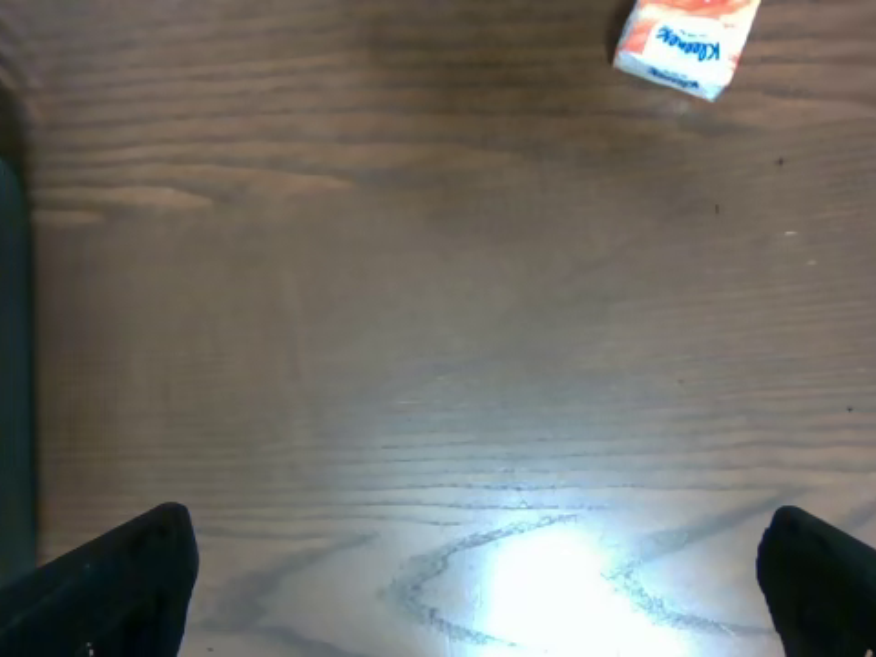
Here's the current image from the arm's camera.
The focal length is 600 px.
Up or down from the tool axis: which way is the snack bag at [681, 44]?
up
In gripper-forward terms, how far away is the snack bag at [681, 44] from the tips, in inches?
8.9
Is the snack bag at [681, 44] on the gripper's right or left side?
right
